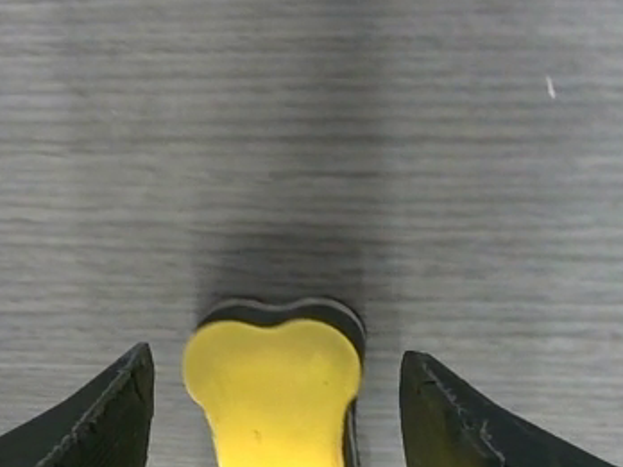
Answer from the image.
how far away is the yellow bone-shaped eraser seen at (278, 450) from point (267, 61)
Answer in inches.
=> That's roughly 3.3in.
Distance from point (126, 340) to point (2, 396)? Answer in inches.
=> They're about 1.6in apart.
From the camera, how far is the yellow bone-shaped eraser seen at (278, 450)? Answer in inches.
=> Estimated at 6.0in.
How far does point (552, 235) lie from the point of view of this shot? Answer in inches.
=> 5.9in from the camera.
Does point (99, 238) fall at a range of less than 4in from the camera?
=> no
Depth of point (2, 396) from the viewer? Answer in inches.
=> Estimated at 7.0in.
